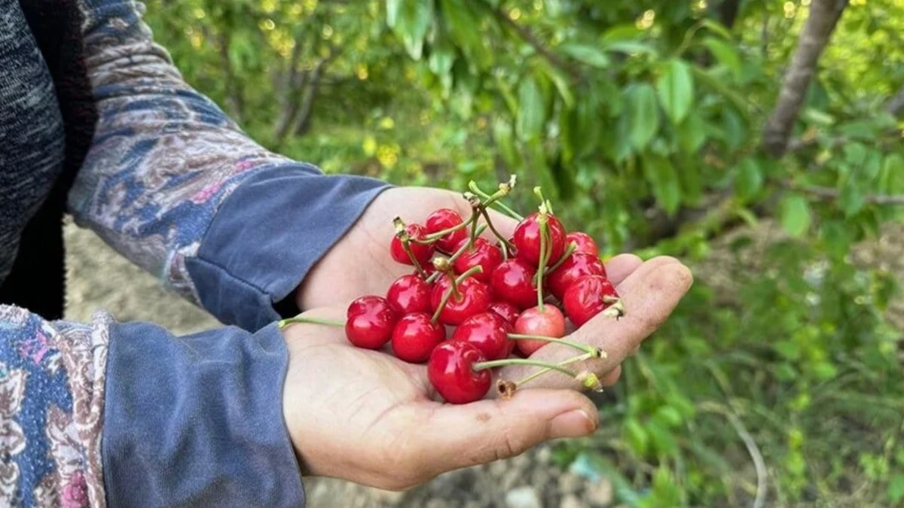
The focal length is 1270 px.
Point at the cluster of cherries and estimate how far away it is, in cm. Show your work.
Position in the image: (485, 297)
Opposite edges: (344, 324), (605, 273)
Span in the image = sqrt((605 - 344)^2 + (324 - 273)^2) = 266 px
Actual span ≈ 9.7 cm
Depth = focal length * actual span / span in the image = 1270 * 9.7 / 266 = 46.3 cm
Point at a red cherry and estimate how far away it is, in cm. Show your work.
Position in the image: (458, 372)
Opposite edges: (437, 346), (480, 399)
Span in the image = sqrt((480 - 437)^2 + (399 - 346)^2) = 68 px
Actual span ≈ 2.2 cm
Depth = focal length * actual span / span in the image = 1270 * 2.2 / 68 = 41.1 cm
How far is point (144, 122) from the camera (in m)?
0.519
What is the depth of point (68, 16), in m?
0.479
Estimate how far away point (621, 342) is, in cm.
42.3
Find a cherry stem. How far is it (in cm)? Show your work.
Position in the image: (523, 363)
Opposite edges: (471, 365), (584, 359)
Span in the image = sqrt((584 - 471)^2 + (365 - 359)^2) = 113 px
Actual span ≈ 3.7 cm
Depth = focal length * actual span / span in the image = 1270 * 3.7 / 113 = 41.6 cm
